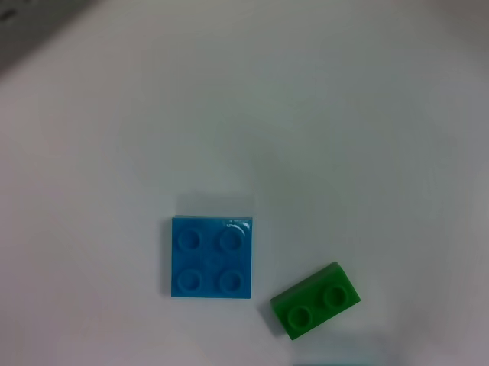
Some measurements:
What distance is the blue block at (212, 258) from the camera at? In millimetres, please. It's roughly 180 mm from the lens.
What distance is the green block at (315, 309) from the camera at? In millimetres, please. It's roughly 179 mm from the lens.
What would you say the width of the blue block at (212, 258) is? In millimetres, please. Around 31 mm, I'd say.
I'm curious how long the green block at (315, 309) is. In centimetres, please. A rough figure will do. Somewhere around 3 cm.
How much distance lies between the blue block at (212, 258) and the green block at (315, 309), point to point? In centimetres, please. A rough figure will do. Roughly 4 cm.
